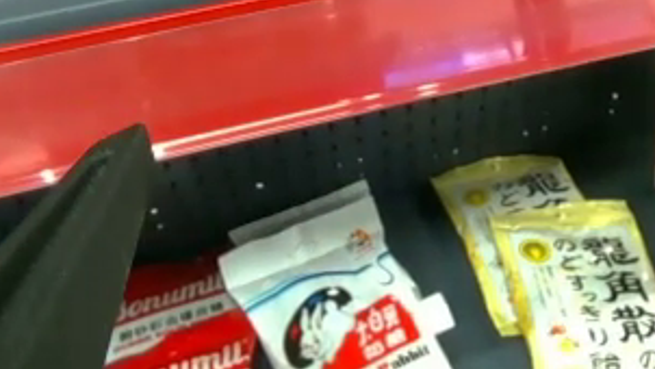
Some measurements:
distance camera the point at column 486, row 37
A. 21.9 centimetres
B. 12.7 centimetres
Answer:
A.
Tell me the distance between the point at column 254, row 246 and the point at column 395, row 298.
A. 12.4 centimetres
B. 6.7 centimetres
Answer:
A.
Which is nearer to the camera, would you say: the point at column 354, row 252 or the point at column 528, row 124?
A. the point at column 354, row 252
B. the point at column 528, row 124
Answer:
A.
